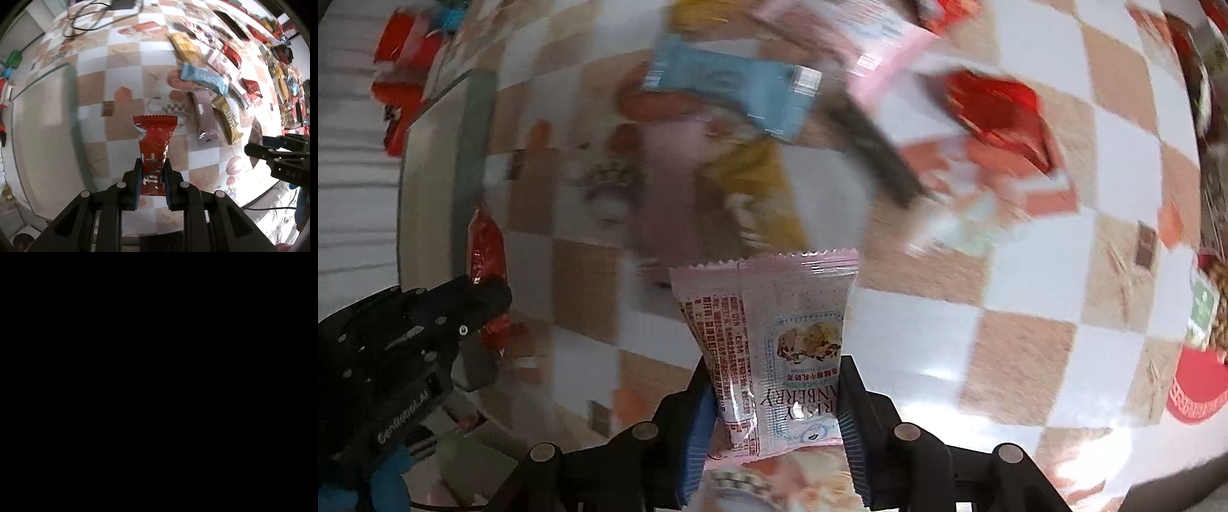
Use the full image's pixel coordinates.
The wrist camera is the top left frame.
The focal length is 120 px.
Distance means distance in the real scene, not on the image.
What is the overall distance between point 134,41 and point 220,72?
8.09 inches

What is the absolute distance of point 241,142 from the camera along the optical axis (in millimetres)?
224

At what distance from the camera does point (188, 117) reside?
211mm

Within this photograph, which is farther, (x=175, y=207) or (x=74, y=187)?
(x=74, y=187)

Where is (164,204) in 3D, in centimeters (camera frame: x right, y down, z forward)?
(2.4, 14.2, 20.4)

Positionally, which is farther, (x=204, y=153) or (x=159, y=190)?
(x=204, y=153)

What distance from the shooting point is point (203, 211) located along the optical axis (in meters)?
0.05

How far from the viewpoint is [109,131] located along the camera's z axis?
0.20 metres

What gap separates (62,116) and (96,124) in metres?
0.08

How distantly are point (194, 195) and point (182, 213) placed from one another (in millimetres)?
199

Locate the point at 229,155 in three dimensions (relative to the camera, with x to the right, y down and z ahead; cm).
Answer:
(17.0, 5.2, 21.9)

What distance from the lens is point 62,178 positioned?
0.17 m

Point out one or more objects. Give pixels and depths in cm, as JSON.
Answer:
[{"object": "blue snack bar", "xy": [203, 78], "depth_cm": 21.0}, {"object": "checkered tabletop", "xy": [124, 58], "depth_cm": 19.9}]

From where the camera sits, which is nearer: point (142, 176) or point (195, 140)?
point (142, 176)

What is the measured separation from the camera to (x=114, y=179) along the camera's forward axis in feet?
0.64

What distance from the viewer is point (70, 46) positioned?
18.4 centimetres

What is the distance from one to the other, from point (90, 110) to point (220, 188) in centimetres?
31.4

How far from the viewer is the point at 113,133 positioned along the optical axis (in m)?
0.20
